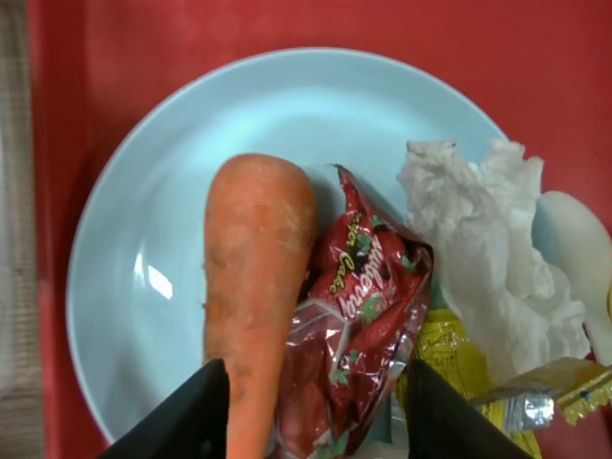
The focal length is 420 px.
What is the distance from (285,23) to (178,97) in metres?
0.061

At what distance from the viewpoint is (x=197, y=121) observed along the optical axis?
0.554ft

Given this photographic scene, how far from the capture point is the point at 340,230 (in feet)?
0.513

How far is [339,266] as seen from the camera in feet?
0.503

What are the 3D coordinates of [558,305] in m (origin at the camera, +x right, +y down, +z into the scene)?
(0.078, 0.023, 0.126)

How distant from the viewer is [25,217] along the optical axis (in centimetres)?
17.1

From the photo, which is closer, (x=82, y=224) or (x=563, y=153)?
(x=82, y=224)

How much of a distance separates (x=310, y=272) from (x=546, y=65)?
14.7cm

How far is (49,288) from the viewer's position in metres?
0.157

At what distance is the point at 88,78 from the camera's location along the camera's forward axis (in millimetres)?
175

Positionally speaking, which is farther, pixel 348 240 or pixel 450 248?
pixel 348 240

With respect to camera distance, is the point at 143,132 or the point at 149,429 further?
the point at 143,132

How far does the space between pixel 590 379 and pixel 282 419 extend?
0.323 ft

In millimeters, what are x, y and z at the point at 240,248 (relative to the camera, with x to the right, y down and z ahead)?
(-20, 6, 133)

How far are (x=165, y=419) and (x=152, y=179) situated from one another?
120mm

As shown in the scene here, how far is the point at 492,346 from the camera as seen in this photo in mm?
124

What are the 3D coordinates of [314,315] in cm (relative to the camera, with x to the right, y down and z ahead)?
(0.3, 3.2, 15.6)

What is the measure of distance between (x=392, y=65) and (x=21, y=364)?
7.45 inches

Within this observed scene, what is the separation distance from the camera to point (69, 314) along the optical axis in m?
0.150

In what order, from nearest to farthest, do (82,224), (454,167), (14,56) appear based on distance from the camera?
(454,167)
(82,224)
(14,56)

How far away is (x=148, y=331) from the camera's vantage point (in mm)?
168

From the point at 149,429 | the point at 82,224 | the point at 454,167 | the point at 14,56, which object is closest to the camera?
the point at 149,429
